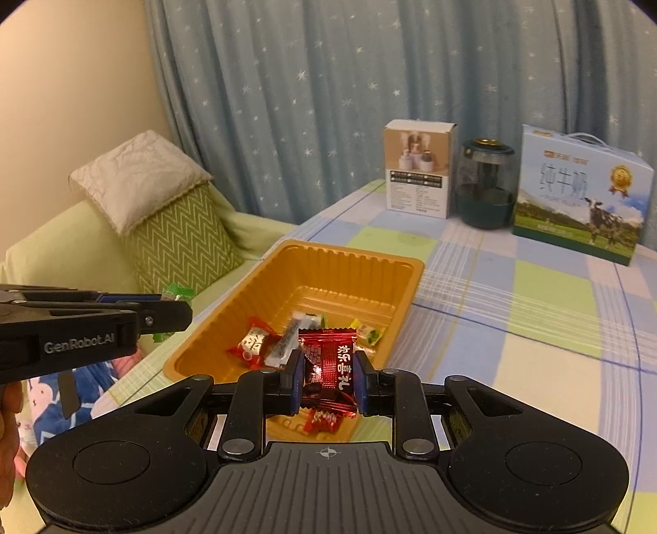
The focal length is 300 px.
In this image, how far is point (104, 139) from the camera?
961mm

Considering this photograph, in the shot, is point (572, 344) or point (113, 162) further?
point (113, 162)

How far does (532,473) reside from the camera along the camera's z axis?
0.136 feet

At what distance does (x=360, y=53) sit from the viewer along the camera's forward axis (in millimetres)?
644

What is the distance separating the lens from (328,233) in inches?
23.22

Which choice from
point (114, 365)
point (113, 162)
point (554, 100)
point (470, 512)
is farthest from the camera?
point (113, 162)

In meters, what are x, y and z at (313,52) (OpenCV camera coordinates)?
(-0.042, -0.677, 0.712)

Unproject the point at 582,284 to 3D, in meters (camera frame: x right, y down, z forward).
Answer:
(0.411, -0.001, 0.371)

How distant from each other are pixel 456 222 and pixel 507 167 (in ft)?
0.508

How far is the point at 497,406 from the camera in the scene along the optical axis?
0.072 metres

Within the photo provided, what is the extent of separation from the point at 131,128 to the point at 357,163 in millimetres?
1055

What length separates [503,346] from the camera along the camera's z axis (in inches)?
12.72

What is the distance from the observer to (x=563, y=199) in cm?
40.9

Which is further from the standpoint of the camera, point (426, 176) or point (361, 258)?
point (426, 176)

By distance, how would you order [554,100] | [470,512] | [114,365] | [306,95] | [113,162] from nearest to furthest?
[470,512] → [554,100] → [114,365] → [306,95] → [113,162]

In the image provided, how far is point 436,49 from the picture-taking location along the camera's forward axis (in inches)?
21.05

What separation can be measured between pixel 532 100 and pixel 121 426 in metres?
0.737

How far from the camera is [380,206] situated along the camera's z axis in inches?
25.99

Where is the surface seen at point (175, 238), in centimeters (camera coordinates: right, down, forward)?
(-53.4, -16.2, 98.4)

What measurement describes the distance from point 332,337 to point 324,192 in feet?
3.033

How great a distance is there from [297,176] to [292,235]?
22.09 inches

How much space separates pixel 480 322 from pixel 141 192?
40.40 inches

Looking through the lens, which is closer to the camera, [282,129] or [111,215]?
[111,215]
